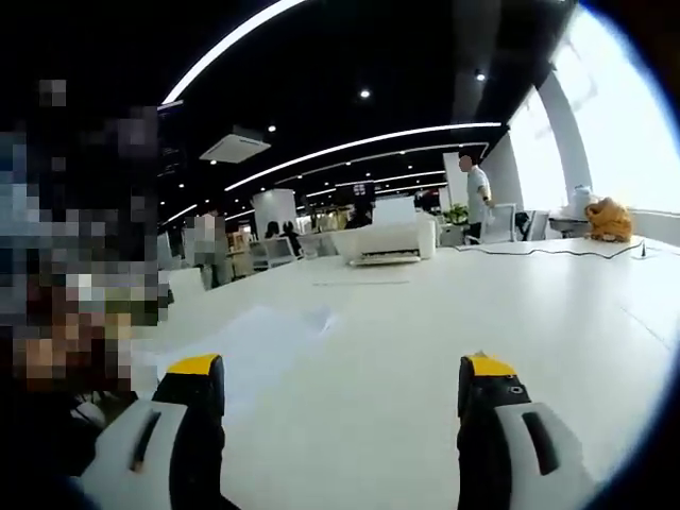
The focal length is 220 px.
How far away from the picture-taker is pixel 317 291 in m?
0.596

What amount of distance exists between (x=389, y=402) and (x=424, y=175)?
6.165 meters

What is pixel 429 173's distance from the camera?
5368 millimetres

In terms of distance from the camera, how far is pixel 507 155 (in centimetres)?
340.4

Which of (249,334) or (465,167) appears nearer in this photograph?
(249,334)

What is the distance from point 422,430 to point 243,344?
11.56 inches

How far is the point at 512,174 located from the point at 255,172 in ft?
19.092

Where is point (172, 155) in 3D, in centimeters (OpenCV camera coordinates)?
(-70.3, -43.1, 66.5)

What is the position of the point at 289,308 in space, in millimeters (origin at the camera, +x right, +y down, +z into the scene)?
(-115, 112, 485)

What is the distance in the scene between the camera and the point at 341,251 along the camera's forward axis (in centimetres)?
96.1

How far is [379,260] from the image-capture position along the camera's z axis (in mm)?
818

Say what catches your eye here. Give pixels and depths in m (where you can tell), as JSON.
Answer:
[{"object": "cable", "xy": [573, 253]}, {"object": "papers", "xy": [254, 340], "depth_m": 0.335}]

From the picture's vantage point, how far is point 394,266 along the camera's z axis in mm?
779

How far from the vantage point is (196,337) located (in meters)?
0.354

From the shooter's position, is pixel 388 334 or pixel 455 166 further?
pixel 455 166

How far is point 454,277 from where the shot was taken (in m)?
0.520

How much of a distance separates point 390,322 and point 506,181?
17.506ft

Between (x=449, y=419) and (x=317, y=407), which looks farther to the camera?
(x=317, y=407)
